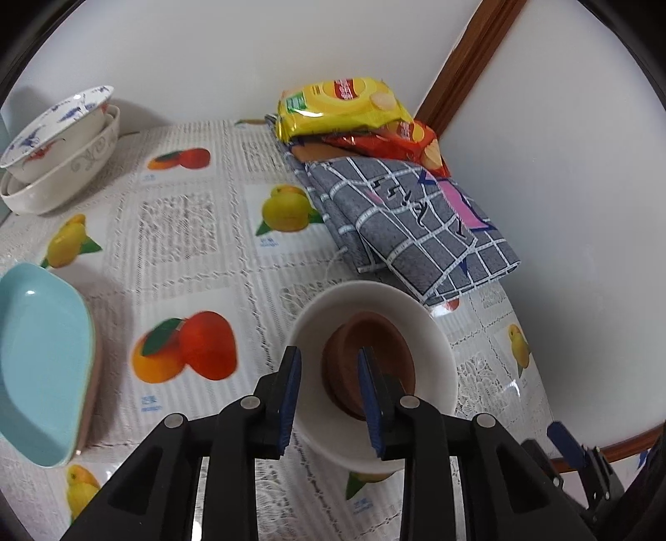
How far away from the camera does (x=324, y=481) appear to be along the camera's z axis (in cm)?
14.7

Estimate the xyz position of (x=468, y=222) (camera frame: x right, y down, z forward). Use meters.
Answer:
(0.196, -0.095, 0.313)

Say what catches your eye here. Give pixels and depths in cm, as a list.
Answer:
- bench (187, 233): 20.6 cm
- white bowl (433, 333): 17.3 cm

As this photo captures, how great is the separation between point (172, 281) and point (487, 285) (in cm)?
37.0

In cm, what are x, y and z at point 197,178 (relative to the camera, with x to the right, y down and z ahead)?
(-14.7, -12.5, 24.1)

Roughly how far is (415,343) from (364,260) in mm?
88

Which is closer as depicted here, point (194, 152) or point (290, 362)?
point (290, 362)

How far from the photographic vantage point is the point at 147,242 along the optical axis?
0.619 ft

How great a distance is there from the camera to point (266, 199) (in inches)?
10.01

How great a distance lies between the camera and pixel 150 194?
0.21 metres

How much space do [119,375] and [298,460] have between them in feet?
0.47

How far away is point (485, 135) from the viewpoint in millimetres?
379

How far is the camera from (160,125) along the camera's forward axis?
280mm

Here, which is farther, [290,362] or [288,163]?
[288,163]

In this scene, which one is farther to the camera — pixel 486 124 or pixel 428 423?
pixel 486 124

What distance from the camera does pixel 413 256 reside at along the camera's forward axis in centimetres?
20.0

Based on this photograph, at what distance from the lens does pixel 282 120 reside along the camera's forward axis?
0.913 ft

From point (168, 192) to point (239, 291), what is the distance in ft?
0.47
